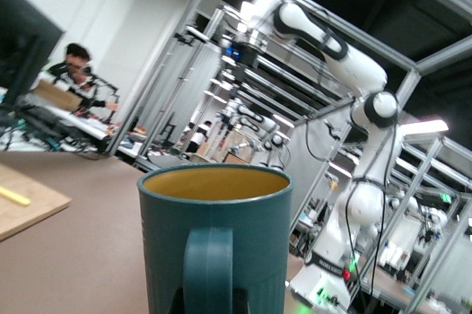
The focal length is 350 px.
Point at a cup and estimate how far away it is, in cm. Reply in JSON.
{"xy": [216, 218], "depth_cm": 14.2}
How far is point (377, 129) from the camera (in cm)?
110.8
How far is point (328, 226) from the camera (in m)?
1.158
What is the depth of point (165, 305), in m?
0.163
